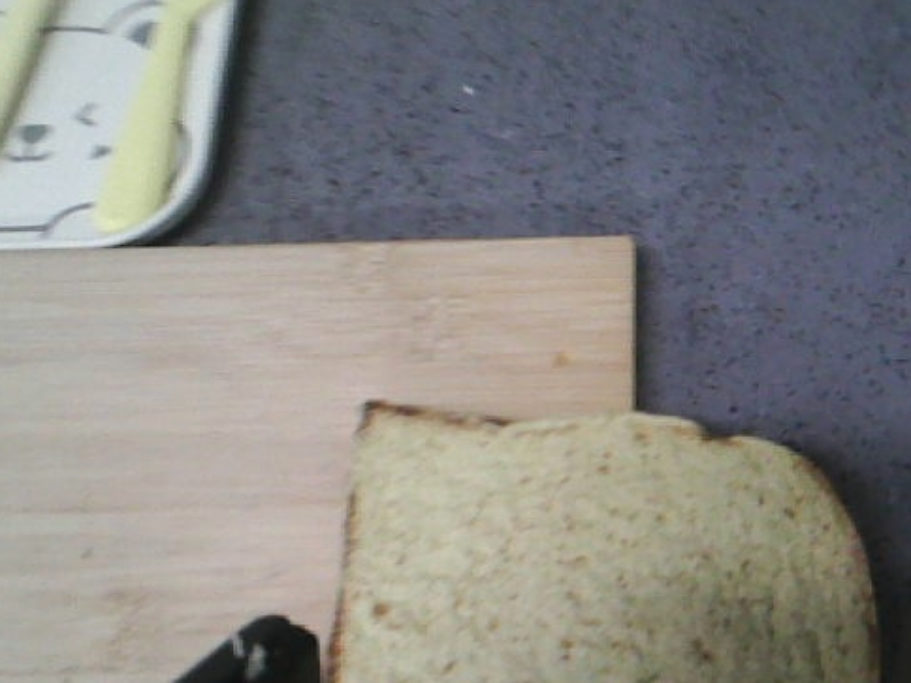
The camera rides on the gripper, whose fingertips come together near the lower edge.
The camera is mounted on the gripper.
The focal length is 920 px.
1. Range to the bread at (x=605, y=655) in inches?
9.7
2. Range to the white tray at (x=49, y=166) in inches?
13.0
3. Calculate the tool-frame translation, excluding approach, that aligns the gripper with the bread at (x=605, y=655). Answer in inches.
0.1 right, then 2.9 down
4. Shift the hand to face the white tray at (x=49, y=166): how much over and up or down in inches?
7.6 left, then 1.6 up
